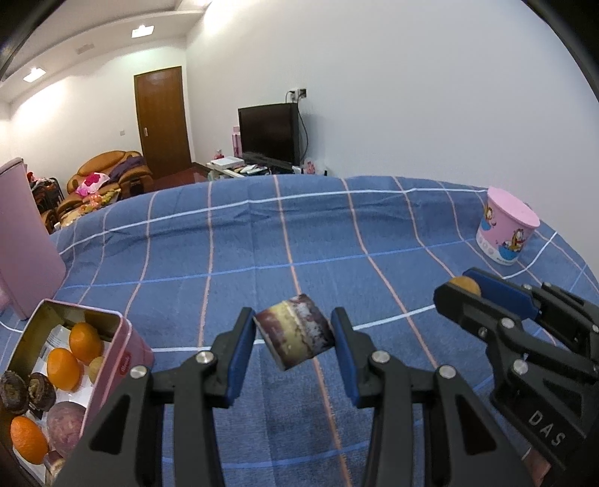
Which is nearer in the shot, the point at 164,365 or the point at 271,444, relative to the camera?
the point at 271,444

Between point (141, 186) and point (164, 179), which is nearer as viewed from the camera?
point (141, 186)

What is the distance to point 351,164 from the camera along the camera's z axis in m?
1.264

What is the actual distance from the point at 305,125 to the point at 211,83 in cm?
194.9

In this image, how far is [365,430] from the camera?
0.108 m

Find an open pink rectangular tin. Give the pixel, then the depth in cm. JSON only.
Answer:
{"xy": [112, 359], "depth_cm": 10.1}

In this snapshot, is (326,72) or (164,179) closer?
(326,72)

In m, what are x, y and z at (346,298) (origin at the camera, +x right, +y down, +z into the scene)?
(0.050, 0.039, 0.205)

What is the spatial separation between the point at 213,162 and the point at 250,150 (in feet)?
1.439

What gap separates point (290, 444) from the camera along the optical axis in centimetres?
10.4

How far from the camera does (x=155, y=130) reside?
3.031 metres

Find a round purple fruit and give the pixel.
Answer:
(66, 422)

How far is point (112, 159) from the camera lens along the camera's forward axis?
97.71 inches

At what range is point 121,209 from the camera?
267 millimetres

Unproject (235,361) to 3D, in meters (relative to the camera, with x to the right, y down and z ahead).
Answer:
(-0.022, 0.040, 0.079)

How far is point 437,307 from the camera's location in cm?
10.6

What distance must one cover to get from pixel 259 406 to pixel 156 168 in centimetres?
442.3

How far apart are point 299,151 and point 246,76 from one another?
107.7 centimetres

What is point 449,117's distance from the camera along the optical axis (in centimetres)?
67.2

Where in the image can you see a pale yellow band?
(295,329)
